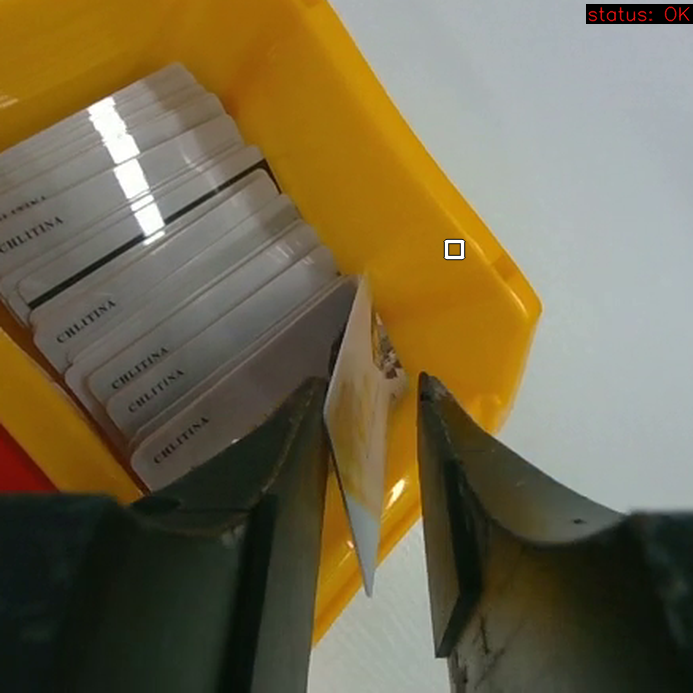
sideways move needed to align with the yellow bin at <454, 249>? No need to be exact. Right by 23 mm.
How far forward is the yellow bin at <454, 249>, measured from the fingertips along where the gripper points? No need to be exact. 45 mm.
